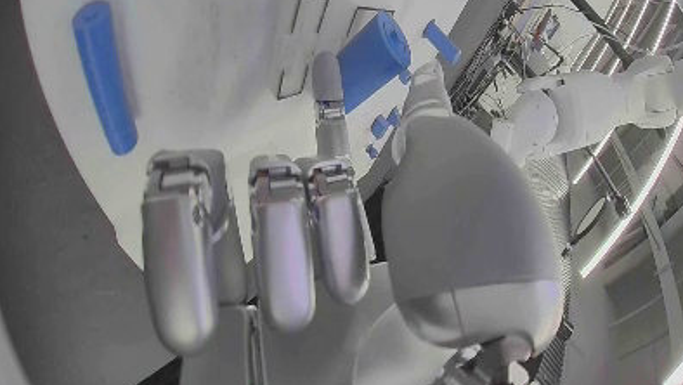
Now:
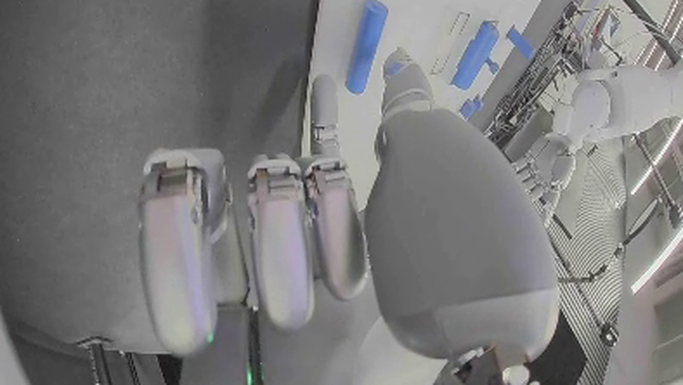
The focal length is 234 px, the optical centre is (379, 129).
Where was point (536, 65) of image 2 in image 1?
[473, 67]
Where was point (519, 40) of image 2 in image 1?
[444, 43]
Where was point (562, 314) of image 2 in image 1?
hidden
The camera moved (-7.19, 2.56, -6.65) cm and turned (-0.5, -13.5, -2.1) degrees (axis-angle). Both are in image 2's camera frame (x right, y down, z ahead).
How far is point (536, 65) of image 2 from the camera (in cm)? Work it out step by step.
In image 1: (473, 67)
Lens distortion: too large to triangulate
Estimated depth ≈ 64.1 cm
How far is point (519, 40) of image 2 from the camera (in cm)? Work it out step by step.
In image 1: (444, 43)
Lens distortion: too large to triangulate
Estimated depth ≈ 27.3 cm
